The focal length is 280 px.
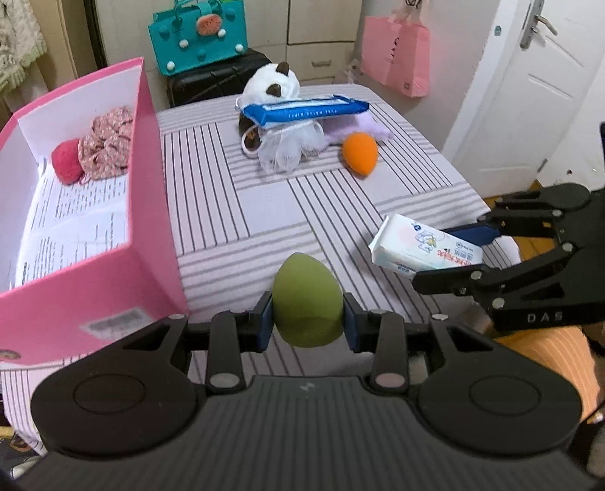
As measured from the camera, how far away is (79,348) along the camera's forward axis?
0.479ft

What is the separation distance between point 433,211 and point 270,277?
18.7 cm

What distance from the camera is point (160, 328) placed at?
0.087 meters

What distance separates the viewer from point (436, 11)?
62.9 cm

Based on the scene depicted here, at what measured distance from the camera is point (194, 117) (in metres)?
0.352

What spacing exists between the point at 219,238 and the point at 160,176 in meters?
0.094

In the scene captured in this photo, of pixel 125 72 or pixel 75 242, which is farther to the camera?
pixel 125 72

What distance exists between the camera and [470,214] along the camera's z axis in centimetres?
29.0

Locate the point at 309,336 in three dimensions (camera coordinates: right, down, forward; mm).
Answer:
(2, 51, 135)

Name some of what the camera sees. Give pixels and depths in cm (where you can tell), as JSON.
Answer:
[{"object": "orange sponge", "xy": [359, 148], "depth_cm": 28.5}, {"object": "teal bag", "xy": [197, 36], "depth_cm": 64.4}, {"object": "floral scrunchie", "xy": [107, 144], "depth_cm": 24.7}, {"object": "mesh puff", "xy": [286, 146]}, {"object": "blue wipes pack", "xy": [306, 109], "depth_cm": 25.8}, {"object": "green egg-shaped sponge", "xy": [306, 299], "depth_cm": 13.3}]

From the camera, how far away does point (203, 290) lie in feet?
0.686

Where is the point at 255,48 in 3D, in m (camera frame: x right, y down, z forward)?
(-0.196, -0.722, 0.920)

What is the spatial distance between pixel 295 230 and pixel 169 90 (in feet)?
2.626

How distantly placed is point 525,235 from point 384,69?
3.135 feet

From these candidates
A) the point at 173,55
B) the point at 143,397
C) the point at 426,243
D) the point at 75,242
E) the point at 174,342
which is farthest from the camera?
the point at 173,55

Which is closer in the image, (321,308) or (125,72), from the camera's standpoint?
(321,308)

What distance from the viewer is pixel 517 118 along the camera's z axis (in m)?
0.813

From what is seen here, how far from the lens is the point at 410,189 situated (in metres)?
0.300
